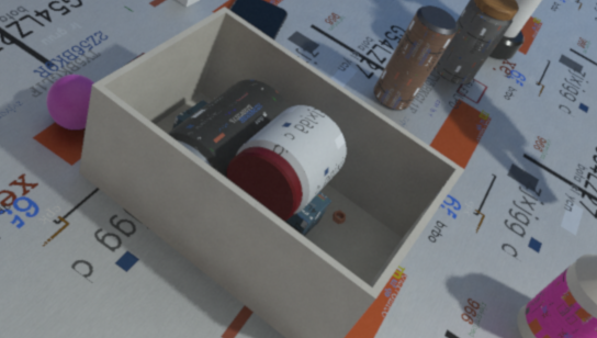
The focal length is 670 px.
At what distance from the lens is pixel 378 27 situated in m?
1.02

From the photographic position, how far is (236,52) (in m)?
0.73

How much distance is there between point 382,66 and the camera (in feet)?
3.13

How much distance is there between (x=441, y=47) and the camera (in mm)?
824

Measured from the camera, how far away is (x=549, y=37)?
117.2 centimetres

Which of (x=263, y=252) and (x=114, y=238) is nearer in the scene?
(x=263, y=252)

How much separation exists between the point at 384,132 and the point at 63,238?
1.079 ft

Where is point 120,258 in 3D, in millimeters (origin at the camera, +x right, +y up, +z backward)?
(-165, -83, -610)

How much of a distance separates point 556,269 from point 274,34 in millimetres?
455

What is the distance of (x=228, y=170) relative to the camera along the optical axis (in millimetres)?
599

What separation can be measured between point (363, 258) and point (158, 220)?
220mm

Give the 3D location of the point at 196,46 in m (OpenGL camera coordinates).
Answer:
(-0.107, 0.128, -0.700)

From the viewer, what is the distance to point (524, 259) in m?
0.79

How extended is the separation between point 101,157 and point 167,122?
0.13 metres

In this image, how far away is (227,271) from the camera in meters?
0.61
